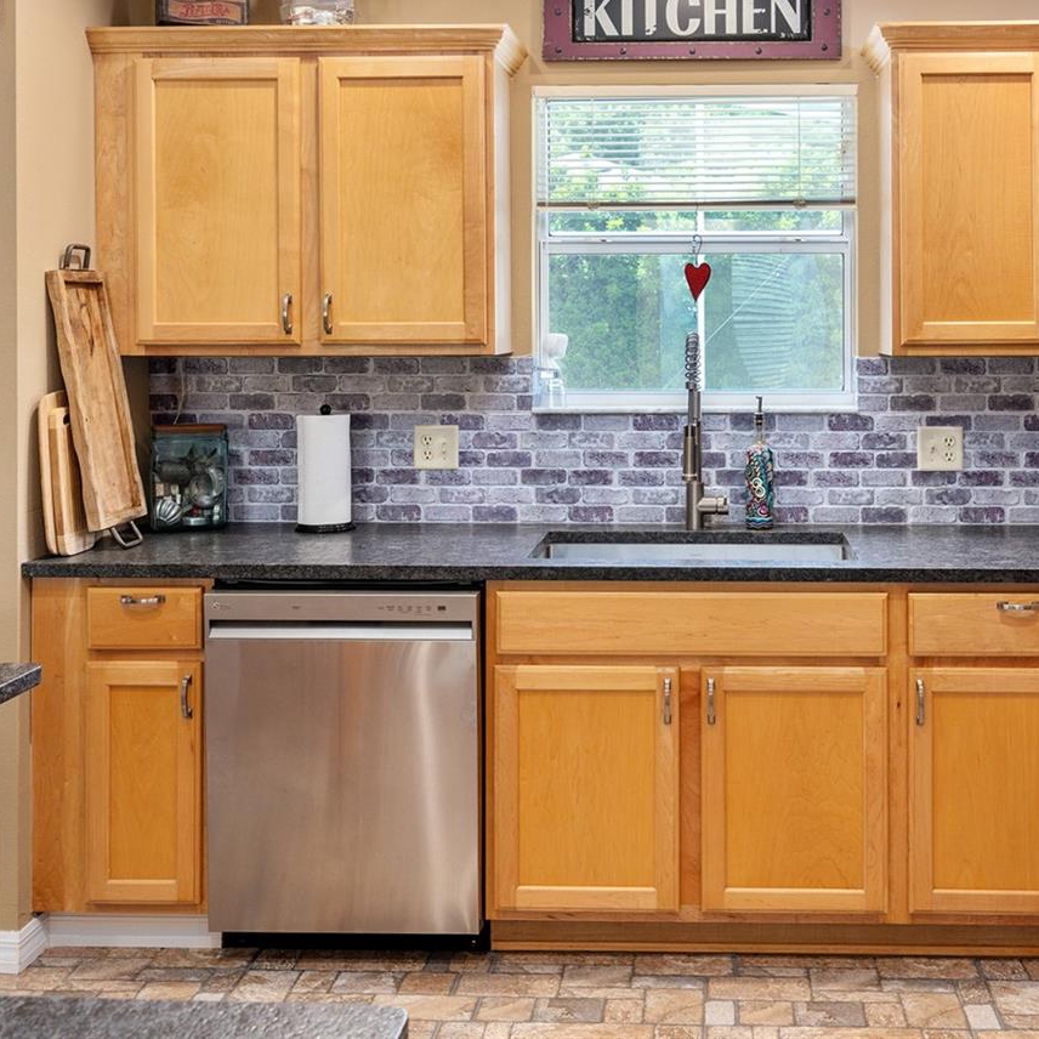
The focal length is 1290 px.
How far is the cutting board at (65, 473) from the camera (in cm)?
307.0
